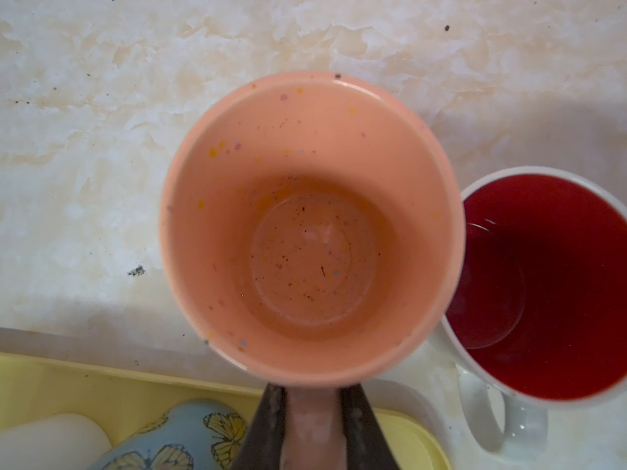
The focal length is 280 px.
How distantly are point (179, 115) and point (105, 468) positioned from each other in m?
0.214

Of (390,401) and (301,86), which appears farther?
(390,401)

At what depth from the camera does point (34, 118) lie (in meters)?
0.238

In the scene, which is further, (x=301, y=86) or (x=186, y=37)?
(x=186, y=37)

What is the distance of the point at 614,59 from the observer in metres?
0.202

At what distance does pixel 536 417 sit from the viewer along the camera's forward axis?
0.367 ft

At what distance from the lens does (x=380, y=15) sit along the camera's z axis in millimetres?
226

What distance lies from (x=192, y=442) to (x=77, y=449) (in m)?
0.084

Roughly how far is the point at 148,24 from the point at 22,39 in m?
0.127

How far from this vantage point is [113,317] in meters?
0.201

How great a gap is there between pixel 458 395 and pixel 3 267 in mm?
341

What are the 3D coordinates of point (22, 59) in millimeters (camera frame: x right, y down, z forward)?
(-269, -152, 251)

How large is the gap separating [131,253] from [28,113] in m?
0.163

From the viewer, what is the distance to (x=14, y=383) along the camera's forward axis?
197 millimetres

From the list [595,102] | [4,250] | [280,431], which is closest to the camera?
[280,431]

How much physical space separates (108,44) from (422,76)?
0.905 ft

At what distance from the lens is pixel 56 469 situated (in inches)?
5.78

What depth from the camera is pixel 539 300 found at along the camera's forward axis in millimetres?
162

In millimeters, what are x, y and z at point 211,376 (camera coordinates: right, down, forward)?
(-68, 88, 188)

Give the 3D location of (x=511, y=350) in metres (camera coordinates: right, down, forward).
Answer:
(0.113, 0.061, 0.160)

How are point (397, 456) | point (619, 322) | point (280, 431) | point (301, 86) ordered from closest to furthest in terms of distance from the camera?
point (280, 431), point (301, 86), point (619, 322), point (397, 456)

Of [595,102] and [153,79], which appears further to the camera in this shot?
[153,79]

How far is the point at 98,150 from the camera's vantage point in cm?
22.7
